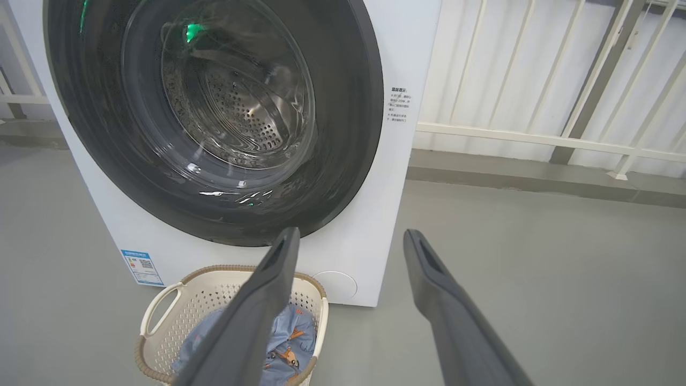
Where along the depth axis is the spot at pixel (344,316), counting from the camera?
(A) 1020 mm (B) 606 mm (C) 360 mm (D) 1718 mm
(B)
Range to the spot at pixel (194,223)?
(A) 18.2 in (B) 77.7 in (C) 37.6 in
(A)
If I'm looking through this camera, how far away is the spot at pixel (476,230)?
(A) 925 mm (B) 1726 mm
(A)
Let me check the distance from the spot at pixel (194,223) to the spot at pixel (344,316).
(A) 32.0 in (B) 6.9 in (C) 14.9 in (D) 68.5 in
(C)
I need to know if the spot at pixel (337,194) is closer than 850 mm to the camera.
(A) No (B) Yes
(B)
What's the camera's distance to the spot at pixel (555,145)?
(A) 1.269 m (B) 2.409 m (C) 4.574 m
(A)
